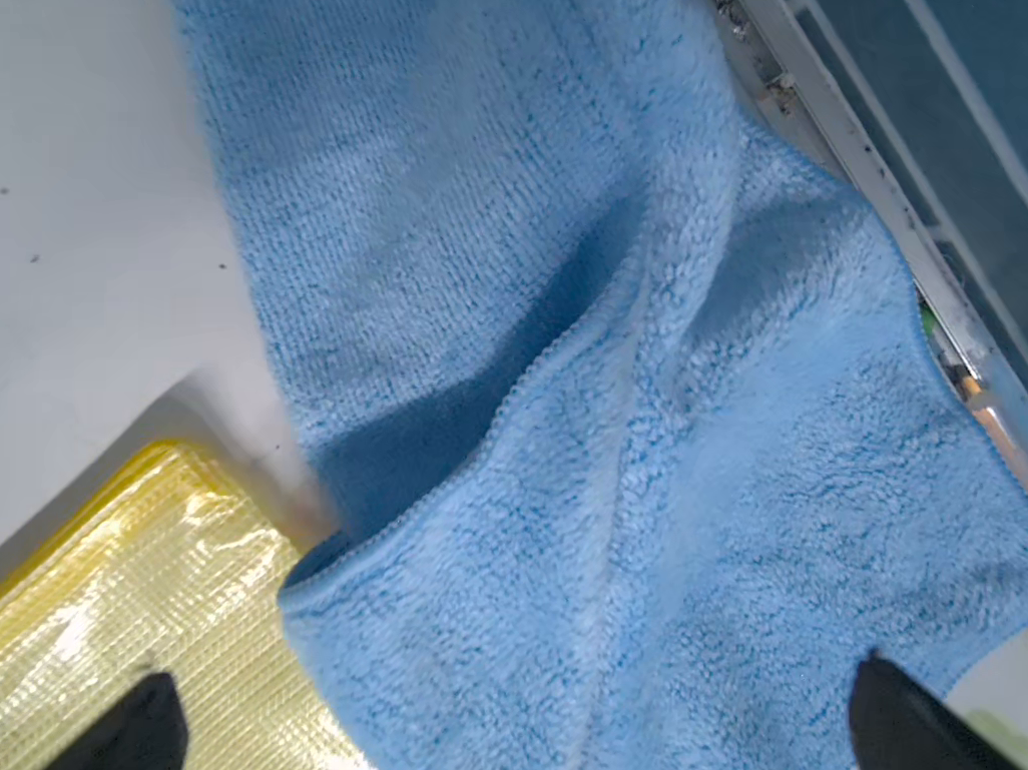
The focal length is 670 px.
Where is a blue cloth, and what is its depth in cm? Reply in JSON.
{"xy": [667, 485], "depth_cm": 18.8}
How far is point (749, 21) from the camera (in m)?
0.24
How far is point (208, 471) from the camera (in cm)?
18.6
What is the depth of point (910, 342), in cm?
21.0
